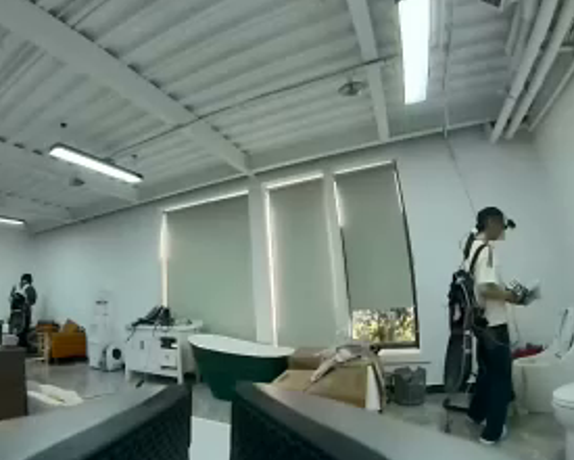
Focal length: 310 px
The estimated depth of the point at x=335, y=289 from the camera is 3.523 m.
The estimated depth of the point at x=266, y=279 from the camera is 3.730 m.
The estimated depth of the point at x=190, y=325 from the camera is 3.726 m.
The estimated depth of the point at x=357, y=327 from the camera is 3.447 m.
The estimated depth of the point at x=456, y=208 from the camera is 3.234 m.
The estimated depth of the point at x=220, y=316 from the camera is 3.874 m.
